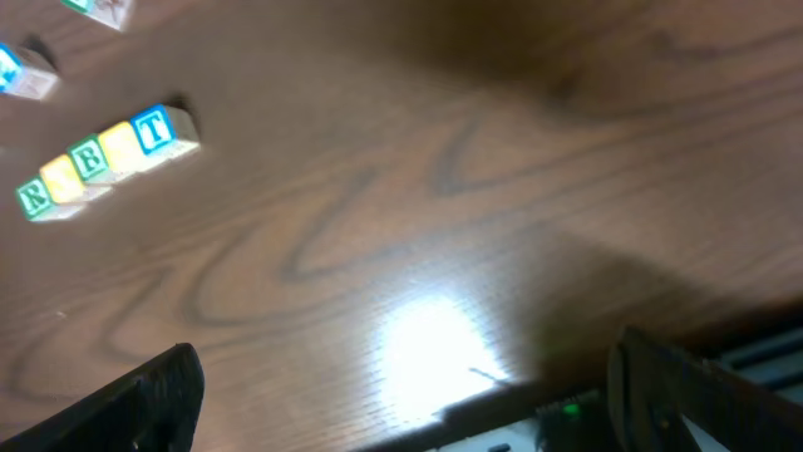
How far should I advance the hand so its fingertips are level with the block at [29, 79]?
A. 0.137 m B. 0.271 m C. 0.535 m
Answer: B. 0.271 m
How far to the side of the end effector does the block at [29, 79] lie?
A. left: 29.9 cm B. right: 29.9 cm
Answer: A. left: 29.9 cm
